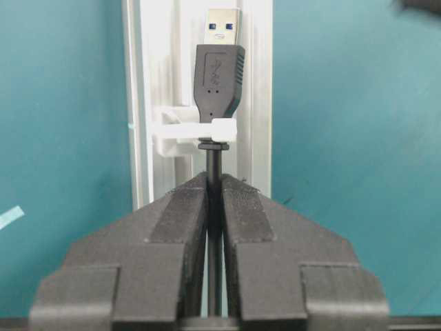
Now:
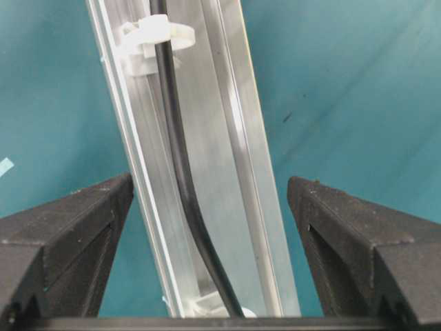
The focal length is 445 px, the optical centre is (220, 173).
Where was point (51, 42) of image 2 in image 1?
[84, 100]
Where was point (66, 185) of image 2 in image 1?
[70, 239]
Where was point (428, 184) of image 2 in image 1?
[401, 277]
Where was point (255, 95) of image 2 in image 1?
[268, 185]
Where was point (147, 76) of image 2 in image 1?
[175, 158]
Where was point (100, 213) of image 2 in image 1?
on the gripper
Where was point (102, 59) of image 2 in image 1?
[130, 126]
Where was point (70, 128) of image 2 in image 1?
[86, 185]
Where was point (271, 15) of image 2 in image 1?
[291, 104]
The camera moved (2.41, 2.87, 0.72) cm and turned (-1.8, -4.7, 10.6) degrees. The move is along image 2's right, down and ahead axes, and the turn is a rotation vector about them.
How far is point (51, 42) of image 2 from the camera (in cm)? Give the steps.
Match in image 1: (84, 100)
Lens distortion: small
Corrected for the turn = (84, 100) rotated by (1.8, 4.7, -10.6) degrees = (110, 110)
Disparity in y = 110 − 42 = 68 px
Pixels from centre = 110 − 173 = -63 px
Depth = (focal length × move down − pixels from centre × move ahead) / disparity = (445 × 2.87 − (-63) × 0.72) / 68 = (1277.15 − (-45.36)) / 68 = 1322.51 / 68 = 19.4 cm
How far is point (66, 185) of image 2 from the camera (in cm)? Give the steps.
Match in image 1: (70, 239)
Lens distortion: small
Corrected for the turn = (70, 239) rotated by (1.8, 4.7, -10.6) degrees = (123, 246)
Disparity in y = 246 − 185 = 61 px
Pixels from centre = 246 − 173 = 73 px
Depth = (focal length × move down − pixels from centre × move ahead) / disparity = (445 × 2.87 − 73 × 0.72) / 61 = (1277.15 − 52.56) / 61 = 1224.59 / 61 = 20.1 cm
